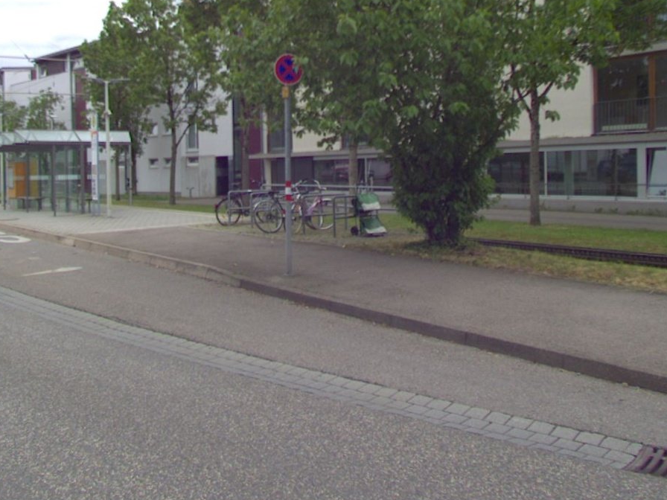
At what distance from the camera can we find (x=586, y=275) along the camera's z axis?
9786 millimetres

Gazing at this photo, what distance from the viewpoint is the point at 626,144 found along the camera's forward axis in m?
22.9

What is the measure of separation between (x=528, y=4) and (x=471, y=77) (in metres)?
2.31

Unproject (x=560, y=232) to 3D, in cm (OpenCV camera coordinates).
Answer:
(507, -43, 1749)

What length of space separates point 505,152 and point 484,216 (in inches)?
41.2

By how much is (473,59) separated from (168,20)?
84.4 ft

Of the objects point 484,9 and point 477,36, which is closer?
point 484,9

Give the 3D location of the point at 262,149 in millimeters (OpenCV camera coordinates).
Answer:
(-3925, -5357, 40138)

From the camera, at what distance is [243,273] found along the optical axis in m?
10.4

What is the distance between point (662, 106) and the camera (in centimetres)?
2596

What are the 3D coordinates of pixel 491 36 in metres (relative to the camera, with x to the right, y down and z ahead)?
(2.08, -2.74, 9.85)

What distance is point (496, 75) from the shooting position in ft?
39.3

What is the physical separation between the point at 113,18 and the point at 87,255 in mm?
21478

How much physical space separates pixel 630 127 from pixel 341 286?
18.1 metres

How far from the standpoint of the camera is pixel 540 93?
10552 mm

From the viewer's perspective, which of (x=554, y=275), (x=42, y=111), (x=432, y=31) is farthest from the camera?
(x=42, y=111)

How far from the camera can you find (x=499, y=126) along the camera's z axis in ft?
36.8

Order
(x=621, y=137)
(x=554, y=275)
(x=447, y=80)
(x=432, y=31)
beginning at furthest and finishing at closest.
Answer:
(x=621, y=137) > (x=447, y=80) > (x=554, y=275) > (x=432, y=31)

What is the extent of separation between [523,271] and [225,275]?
3.98 metres

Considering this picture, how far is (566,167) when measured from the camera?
102ft

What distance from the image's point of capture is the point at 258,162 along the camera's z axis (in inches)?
1601

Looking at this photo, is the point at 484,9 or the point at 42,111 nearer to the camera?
the point at 484,9
